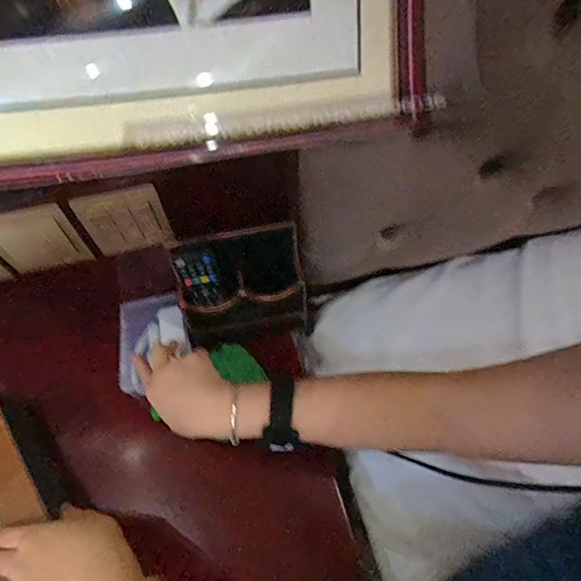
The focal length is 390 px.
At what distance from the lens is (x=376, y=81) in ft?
0.619

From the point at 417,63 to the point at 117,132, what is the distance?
15.8 cm

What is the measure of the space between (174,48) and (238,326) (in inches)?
14.68

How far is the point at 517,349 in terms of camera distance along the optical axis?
1.851 feet

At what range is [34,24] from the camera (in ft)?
0.679

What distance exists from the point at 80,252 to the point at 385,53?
39.1cm

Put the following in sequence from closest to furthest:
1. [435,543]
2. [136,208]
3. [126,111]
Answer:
1. [126,111]
2. [136,208]
3. [435,543]

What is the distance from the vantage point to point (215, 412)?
396 mm

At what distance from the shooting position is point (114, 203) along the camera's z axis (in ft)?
1.343

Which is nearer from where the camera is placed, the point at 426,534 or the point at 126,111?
the point at 126,111

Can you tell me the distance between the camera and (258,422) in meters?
0.386

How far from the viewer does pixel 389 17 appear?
192 mm

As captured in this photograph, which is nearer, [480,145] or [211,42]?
[211,42]

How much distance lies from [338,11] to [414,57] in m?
0.044

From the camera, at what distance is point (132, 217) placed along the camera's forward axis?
0.427 metres

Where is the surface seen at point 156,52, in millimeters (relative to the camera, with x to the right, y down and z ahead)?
(-71, -126, 209)

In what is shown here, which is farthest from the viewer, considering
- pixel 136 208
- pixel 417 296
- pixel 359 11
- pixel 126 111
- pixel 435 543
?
pixel 417 296

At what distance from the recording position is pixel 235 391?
16.10 inches

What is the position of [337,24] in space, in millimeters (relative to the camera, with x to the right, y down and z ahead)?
(23, -132, 196)

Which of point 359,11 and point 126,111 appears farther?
point 126,111

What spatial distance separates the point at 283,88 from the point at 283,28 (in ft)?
0.098

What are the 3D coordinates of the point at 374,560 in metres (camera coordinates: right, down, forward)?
(0.099, 0.320, 0.466)

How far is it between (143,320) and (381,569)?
0.430m
